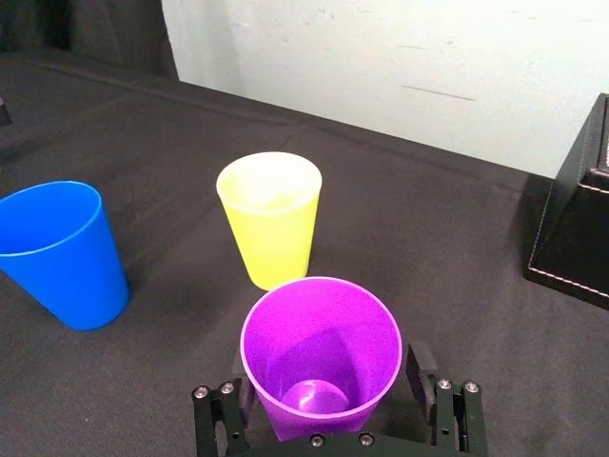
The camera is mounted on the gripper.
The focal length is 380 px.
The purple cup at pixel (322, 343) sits 18 centimetres from the camera.
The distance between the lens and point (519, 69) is 55 centimetres.
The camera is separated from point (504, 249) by 30 centimetres.
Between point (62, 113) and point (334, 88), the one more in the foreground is point (62, 113).
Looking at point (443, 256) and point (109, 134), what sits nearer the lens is point (443, 256).
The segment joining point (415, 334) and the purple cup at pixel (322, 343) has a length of 9 centimetres.
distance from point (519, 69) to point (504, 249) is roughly 39 centimetres
